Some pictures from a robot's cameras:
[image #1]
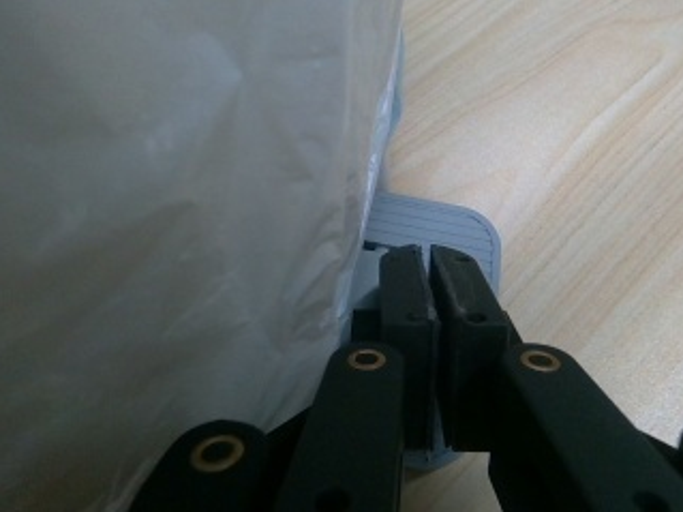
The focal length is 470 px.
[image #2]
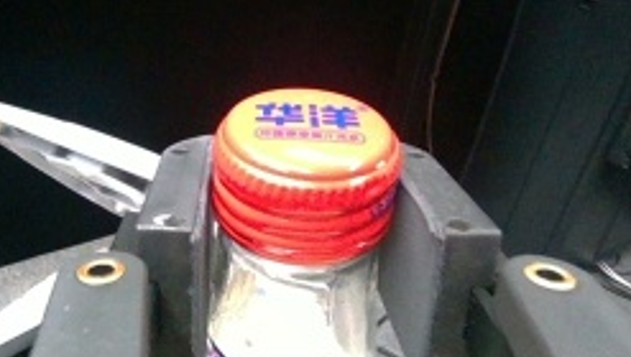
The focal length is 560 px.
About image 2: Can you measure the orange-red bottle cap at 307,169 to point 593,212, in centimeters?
approximately 166.5 cm
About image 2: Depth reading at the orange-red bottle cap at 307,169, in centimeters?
approximately 7.8 cm
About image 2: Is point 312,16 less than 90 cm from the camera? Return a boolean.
false
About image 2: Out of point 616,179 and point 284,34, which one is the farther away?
point 616,179
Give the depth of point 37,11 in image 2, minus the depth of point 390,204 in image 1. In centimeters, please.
81.0 cm
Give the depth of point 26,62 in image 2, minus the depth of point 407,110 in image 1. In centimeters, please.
81.4 cm
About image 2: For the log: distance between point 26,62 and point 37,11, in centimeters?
approximately 10.3 cm
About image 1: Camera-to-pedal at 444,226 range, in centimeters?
approximately 12.1 cm
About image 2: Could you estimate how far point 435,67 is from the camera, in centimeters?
approximately 151.0 cm
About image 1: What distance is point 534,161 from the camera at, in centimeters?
approximately 14.3 cm
